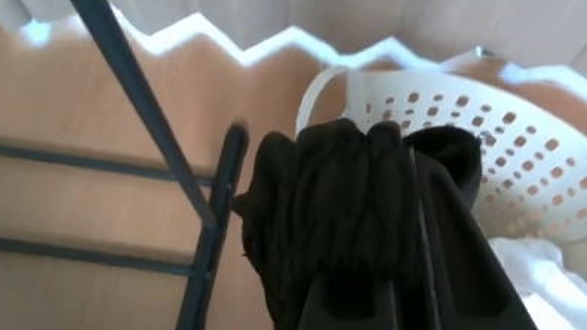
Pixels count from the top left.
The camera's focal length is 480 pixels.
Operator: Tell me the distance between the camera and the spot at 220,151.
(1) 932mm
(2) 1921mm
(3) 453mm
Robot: (1) 932mm
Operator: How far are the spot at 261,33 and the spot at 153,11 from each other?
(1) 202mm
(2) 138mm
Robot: (1) 202mm
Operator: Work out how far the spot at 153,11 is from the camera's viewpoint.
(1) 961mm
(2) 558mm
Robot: (1) 961mm
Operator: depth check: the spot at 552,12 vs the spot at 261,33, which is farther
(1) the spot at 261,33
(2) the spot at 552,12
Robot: (1) the spot at 261,33
